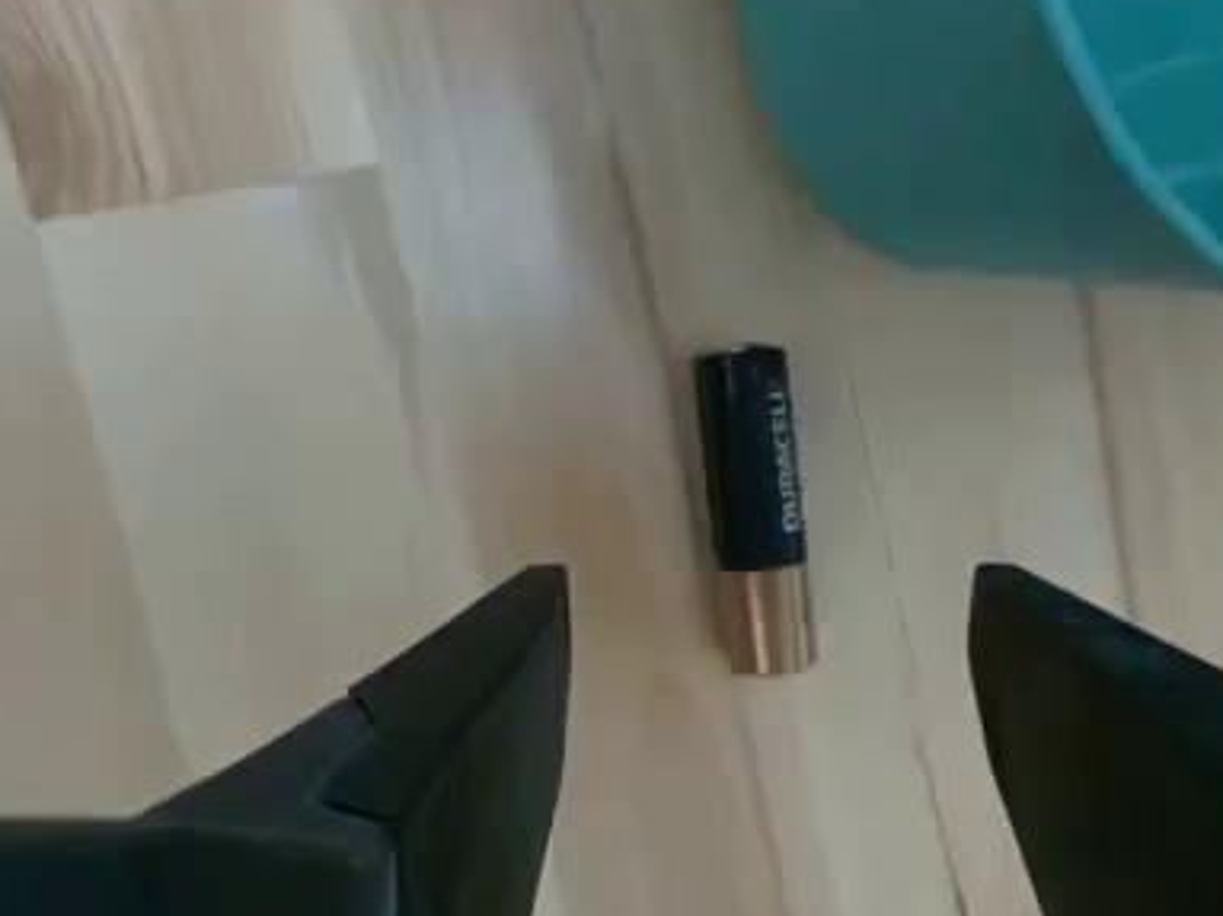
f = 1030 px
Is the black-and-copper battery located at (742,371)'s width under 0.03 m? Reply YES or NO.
YES

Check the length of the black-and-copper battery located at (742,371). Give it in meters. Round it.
0.05 m

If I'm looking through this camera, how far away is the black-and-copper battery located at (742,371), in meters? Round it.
0.15 m

